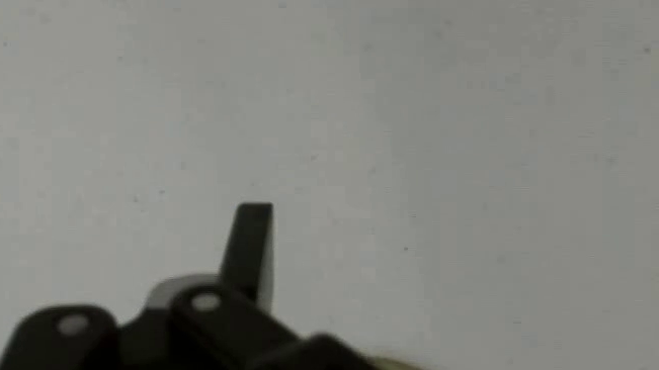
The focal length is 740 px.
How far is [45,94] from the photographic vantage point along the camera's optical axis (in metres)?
0.236

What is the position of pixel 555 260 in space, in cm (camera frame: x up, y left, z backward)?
(-2.4, -7.3, -24.1)

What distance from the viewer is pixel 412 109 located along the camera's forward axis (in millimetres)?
231

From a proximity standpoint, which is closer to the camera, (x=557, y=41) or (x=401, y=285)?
(x=557, y=41)

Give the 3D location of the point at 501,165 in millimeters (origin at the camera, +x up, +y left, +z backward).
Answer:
(6, -55, -234)

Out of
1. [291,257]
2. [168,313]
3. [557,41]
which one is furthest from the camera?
[291,257]

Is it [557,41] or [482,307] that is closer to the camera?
[557,41]

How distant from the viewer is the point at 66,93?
235mm

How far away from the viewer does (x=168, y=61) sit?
23.1 centimetres

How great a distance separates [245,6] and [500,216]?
0.105 metres

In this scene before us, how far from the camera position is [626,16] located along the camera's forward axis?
0.724 ft

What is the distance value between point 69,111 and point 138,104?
0.022 meters

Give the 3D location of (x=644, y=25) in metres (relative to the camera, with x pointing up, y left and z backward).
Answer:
(0.048, -0.095, -0.221)

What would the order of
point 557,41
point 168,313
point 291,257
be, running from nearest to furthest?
point 168,313
point 557,41
point 291,257

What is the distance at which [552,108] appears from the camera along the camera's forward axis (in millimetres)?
229

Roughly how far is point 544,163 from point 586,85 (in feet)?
0.090

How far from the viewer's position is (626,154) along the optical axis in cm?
23.1

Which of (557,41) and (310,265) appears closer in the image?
(557,41)

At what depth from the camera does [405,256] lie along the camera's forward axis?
243 millimetres

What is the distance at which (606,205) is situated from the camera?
23.6cm

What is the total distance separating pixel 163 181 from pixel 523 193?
0.379 feet

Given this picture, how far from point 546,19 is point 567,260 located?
78 millimetres

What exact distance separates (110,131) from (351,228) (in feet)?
0.272
